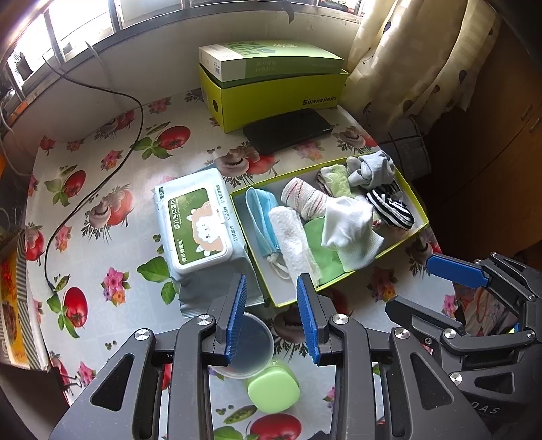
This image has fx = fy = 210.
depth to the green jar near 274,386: 6.2 inches
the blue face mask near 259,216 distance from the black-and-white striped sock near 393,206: 7.2 inches
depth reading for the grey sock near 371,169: 10.5 inches
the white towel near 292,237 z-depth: 9.2 inches
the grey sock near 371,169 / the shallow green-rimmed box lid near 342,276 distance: 6.1 inches
